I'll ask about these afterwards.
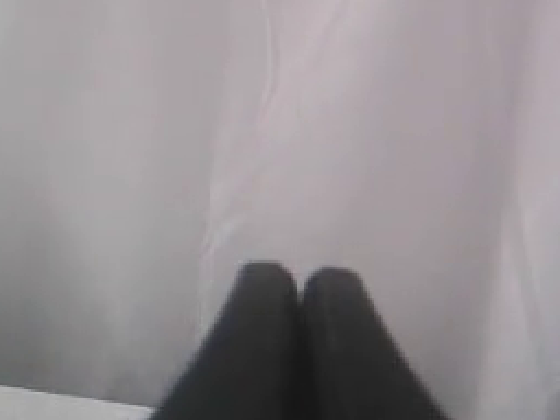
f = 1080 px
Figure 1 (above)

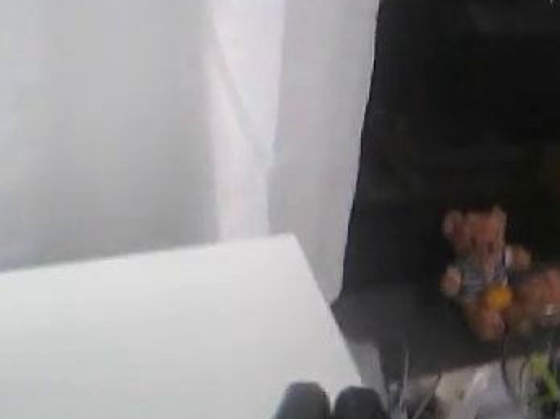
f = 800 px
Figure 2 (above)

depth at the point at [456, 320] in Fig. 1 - 89.9 centimetres.
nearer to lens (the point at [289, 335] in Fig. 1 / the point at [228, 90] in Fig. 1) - The point at [289, 335] in Fig. 1.
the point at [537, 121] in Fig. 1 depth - 83.7 centimetres.
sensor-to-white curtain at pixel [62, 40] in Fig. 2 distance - 71.5 centimetres.
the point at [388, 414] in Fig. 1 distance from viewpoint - 8.9 centimetres.
